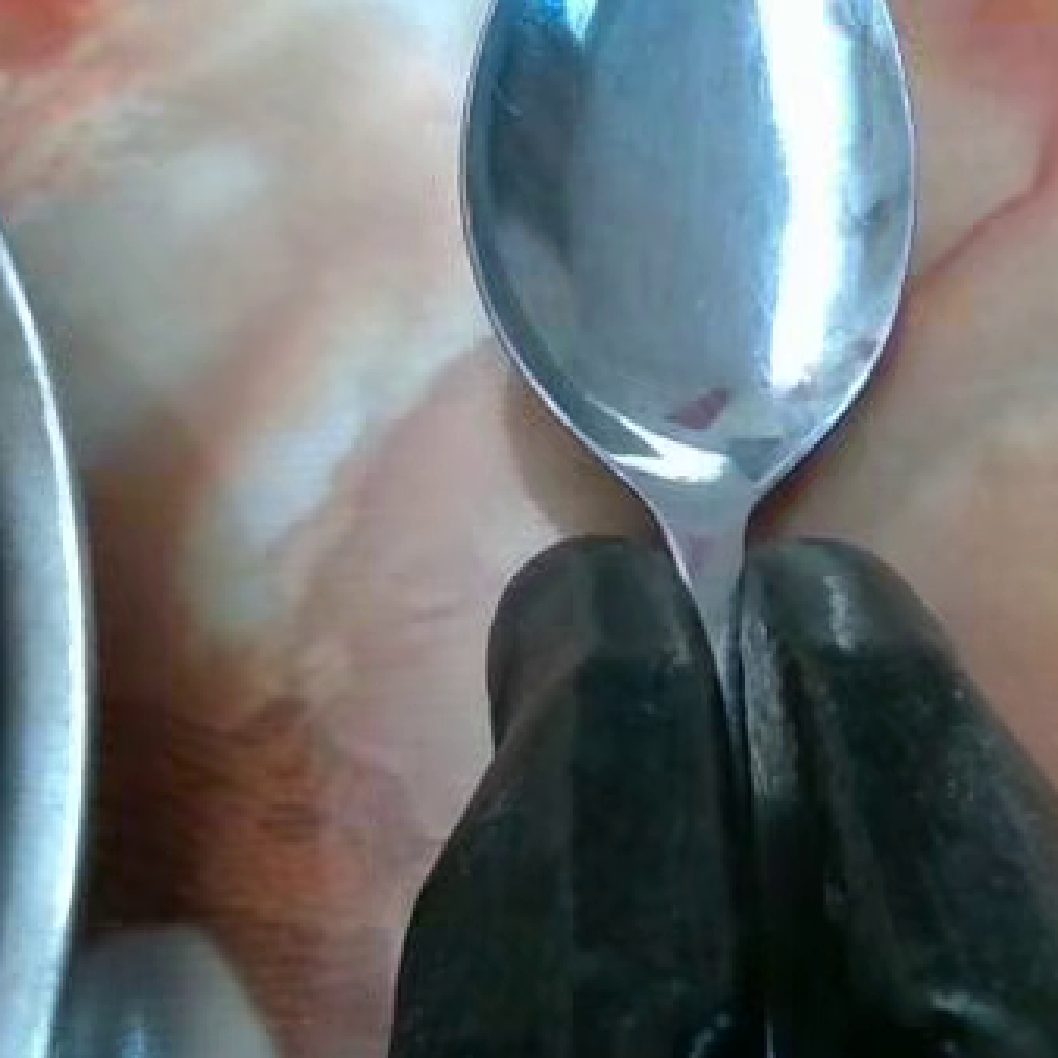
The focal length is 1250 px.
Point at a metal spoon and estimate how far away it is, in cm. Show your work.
Location: (687, 154)
Opposite edges: (483, 289), (899, 289)
Size in the image = 899 - 483 = 416 px
Actual size: about 4.0 cm
Depth = focal length * actual size / size in the image = 1250 * 4.0 / 416 = 12.0 cm
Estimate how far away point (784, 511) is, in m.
0.12
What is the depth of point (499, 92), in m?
0.12
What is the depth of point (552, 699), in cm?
7.2
